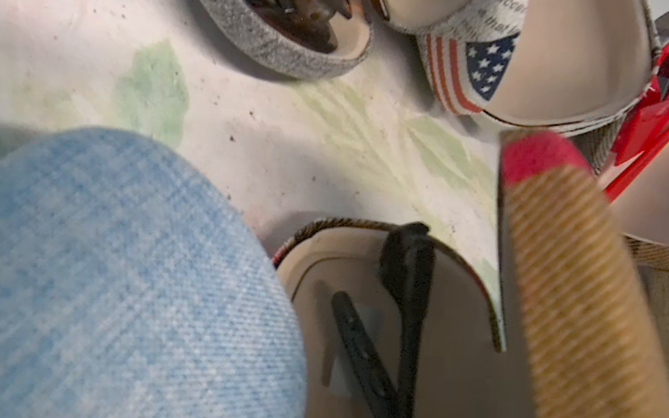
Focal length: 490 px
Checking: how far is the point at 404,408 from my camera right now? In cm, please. 10.7 centimeters
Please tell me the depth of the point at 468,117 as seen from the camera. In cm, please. 21.2 centimeters
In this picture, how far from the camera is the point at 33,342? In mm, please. 51 millimeters
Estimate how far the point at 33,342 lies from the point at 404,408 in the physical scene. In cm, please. 8.0 centimeters
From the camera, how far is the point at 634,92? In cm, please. 19.2 centimeters
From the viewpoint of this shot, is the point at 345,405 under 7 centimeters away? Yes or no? no
